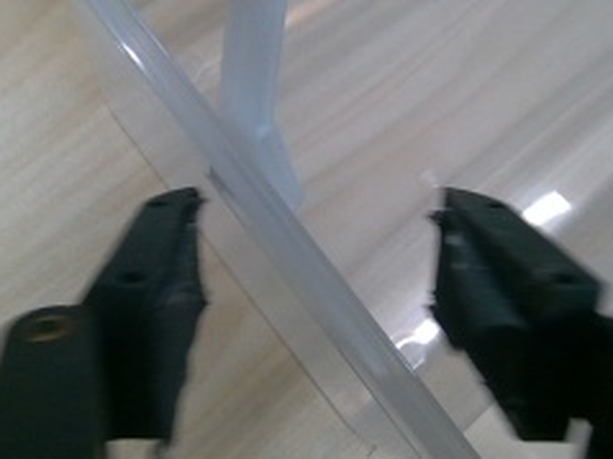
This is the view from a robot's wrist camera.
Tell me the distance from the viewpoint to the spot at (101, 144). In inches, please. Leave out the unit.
6.9
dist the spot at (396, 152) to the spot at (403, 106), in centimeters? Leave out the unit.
1.8
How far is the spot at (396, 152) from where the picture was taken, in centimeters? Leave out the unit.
19.5
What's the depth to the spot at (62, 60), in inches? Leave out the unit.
7.0
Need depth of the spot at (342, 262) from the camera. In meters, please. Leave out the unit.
0.183
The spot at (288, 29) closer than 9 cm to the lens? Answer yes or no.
No
